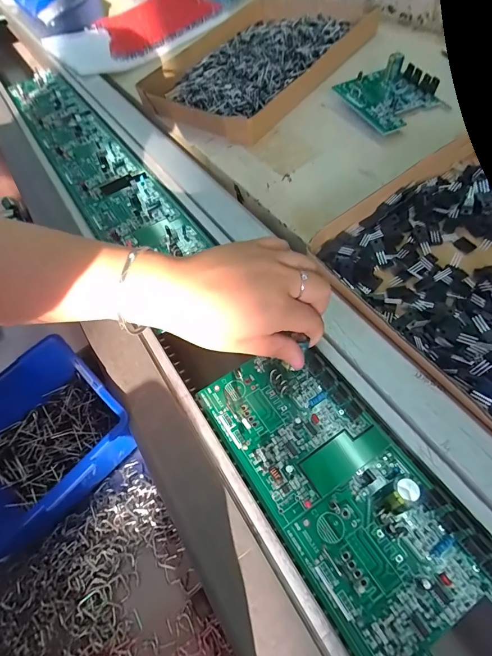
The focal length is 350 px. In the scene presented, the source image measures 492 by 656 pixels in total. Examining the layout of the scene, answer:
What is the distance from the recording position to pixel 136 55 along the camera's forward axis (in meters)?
0.637

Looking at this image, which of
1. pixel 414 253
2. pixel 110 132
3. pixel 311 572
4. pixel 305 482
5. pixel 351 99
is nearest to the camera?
pixel 311 572

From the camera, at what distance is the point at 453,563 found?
0.196 meters

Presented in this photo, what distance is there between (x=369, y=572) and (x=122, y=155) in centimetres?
51.6

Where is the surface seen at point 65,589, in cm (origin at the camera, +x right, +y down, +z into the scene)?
(-12.5, 18.2, 24.5)

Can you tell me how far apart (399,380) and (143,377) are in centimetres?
18.7

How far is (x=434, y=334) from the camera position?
0.859 feet

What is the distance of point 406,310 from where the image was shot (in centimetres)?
28.6

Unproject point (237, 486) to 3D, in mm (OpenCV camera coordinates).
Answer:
(-5, 101, 225)

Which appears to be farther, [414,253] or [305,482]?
[414,253]

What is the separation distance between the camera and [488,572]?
0.192m

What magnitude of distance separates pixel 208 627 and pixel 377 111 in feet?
1.681

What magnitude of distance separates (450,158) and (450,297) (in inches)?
6.06

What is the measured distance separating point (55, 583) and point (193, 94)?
0.585m

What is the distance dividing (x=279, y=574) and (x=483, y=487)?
0.421 feet

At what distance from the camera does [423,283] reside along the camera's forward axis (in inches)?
11.53

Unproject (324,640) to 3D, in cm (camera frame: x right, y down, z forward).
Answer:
(4.0, 15.9, 17.9)

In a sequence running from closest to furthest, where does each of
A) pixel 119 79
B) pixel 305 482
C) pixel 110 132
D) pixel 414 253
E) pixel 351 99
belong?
pixel 305 482 → pixel 414 253 → pixel 351 99 → pixel 110 132 → pixel 119 79

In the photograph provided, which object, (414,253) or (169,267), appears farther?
(414,253)

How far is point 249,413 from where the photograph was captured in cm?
25.7

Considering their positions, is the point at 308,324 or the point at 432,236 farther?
the point at 432,236

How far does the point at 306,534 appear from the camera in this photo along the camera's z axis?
0.693 feet

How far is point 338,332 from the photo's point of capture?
0.272 m
